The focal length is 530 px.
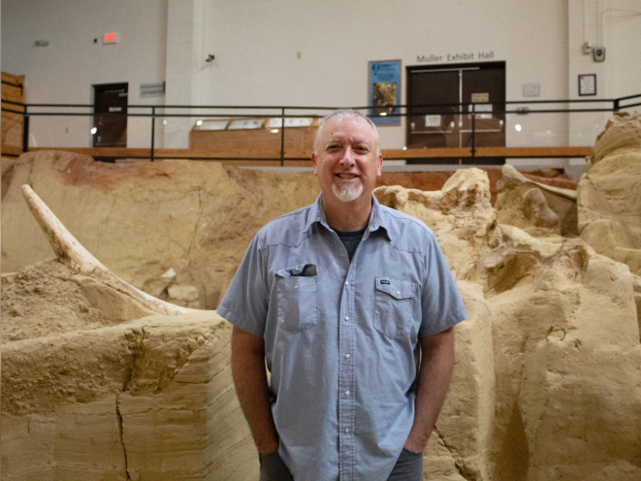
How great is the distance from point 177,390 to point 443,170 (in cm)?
703

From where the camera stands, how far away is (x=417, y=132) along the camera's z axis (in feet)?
28.9

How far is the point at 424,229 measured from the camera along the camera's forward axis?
190cm

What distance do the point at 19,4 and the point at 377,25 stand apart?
8.07 meters

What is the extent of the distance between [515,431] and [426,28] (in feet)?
31.1

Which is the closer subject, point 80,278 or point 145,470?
point 145,470

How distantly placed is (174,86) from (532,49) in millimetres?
7335

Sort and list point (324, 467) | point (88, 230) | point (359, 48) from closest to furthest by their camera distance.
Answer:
point (324, 467)
point (88, 230)
point (359, 48)

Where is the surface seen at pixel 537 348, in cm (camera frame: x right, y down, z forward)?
(113, 56, 273)

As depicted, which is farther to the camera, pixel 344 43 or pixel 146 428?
pixel 344 43

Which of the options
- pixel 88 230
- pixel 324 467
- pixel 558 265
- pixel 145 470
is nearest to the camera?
pixel 324 467

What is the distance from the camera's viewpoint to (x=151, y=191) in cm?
870

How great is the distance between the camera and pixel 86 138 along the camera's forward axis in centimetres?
962

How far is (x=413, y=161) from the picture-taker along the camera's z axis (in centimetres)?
902

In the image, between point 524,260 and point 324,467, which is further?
point 524,260

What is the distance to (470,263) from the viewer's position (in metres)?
3.37

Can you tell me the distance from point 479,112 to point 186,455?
752 cm

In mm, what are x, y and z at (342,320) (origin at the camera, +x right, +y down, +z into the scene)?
(73, 260, 1726)

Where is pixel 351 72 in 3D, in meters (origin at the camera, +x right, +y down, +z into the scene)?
(0.64, -3.44, 10.84)

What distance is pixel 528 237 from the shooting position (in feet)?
12.2

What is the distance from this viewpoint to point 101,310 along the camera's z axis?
10.2 ft

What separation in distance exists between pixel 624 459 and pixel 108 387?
2.50m

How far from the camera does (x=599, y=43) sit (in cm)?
966
